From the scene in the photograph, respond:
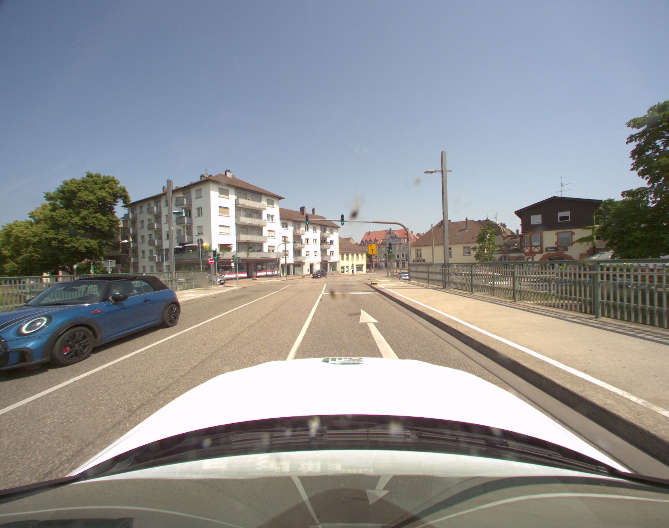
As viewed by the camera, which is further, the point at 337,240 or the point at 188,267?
the point at 337,240

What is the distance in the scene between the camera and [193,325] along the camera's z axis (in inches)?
270

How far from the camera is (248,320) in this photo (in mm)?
7060

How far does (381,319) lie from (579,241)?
1654 inches

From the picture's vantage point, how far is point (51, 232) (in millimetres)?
36635

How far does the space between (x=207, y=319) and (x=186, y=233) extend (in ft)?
129

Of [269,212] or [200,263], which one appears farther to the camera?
[269,212]

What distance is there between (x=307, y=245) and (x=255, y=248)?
14819mm

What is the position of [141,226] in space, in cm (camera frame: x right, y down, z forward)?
(-3790, -678, 4799)

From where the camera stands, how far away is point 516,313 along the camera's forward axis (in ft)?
21.0

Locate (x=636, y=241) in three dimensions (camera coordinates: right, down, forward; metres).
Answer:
(18.19, -1.28, 15.32)

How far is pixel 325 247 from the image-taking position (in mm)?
59818

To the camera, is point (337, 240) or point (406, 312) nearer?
point (406, 312)

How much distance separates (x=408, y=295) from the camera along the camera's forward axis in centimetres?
1097

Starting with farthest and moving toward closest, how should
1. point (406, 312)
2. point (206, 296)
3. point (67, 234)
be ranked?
1. point (67, 234)
2. point (206, 296)
3. point (406, 312)

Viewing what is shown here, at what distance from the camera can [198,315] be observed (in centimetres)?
823

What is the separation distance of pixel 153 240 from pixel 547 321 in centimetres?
5304

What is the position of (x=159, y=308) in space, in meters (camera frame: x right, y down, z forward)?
(-4.48, 1.13, 6.25)

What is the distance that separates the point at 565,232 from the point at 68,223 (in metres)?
73.0

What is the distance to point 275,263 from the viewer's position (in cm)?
4646

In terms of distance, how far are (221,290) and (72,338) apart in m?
13.2

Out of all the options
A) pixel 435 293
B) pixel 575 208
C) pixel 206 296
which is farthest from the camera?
pixel 575 208

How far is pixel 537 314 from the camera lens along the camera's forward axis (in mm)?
6165
